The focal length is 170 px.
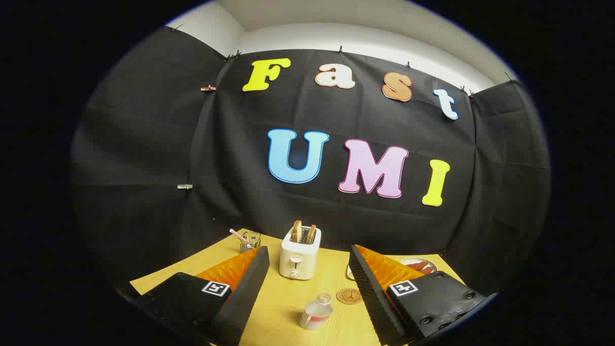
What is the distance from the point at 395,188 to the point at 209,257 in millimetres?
935

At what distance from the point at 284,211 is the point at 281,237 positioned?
16.9 centimetres

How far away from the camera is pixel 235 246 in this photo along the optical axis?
0.61m

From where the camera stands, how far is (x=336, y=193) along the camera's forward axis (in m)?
0.81

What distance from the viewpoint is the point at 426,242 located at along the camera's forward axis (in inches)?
29.95

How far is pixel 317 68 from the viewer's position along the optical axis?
865 millimetres

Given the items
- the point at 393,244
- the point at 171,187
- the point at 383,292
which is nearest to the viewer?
the point at 383,292

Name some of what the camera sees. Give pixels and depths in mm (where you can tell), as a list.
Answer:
- wooden table [283, 302]: 322 mm
- round brown coaster [348, 295]: 361 mm
- mesh holder [249, 241]
- small clear bottle [316, 313]
- white cup [349, 272]
- white toaster [299, 256]: 433 mm

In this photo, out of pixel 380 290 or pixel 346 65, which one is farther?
pixel 346 65

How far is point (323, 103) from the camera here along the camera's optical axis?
0.84 m

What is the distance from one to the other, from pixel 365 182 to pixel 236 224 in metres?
0.75

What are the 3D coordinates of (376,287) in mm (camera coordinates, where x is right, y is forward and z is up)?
(39, 67, -76)

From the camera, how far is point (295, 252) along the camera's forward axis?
435 millimetres

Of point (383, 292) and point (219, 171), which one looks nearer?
point (383, 292)

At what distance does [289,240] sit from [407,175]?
2.316ft

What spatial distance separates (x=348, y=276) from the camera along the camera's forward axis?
1.548 feet

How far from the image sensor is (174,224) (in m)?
0.68

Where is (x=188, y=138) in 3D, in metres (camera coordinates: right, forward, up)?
(-0.710, 0.792, 0.248)
